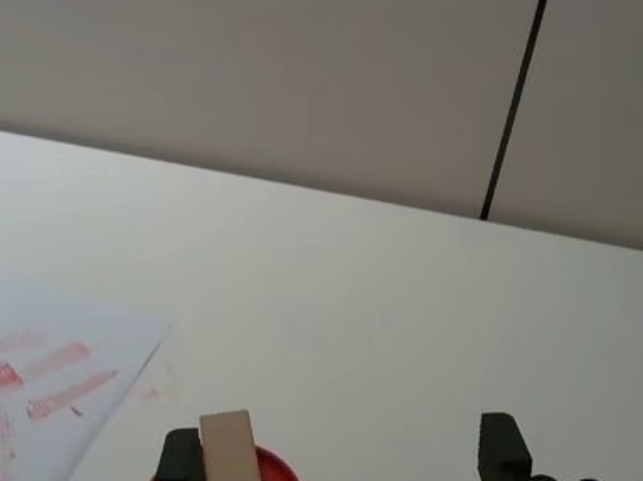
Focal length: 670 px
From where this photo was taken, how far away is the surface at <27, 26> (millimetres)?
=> about 421 mm
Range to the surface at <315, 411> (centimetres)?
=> about 30.8 cm
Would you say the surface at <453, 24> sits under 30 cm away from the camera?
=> no
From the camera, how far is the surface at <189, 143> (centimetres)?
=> about 45.1 cm
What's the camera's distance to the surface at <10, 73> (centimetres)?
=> about 44.6 cm
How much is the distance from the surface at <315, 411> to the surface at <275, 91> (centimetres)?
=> about 20.2 cm
